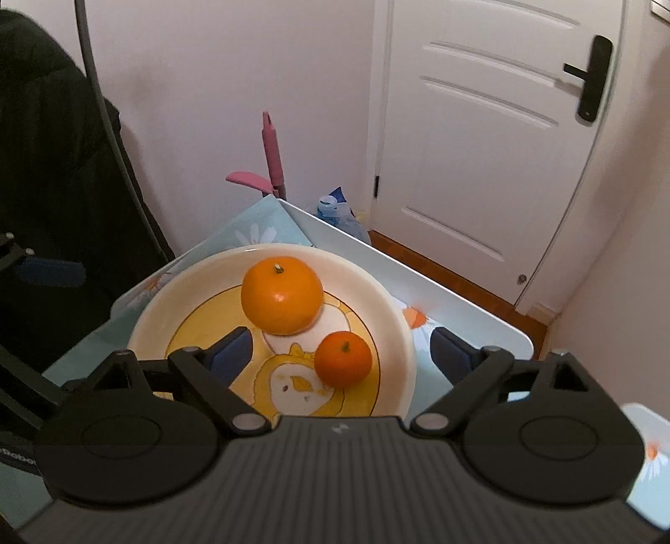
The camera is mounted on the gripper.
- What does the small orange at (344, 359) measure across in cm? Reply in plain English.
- Something like 3.8 centimeters.
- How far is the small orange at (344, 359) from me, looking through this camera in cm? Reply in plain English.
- Roughly 18.9 centimeters from the viewpoint.
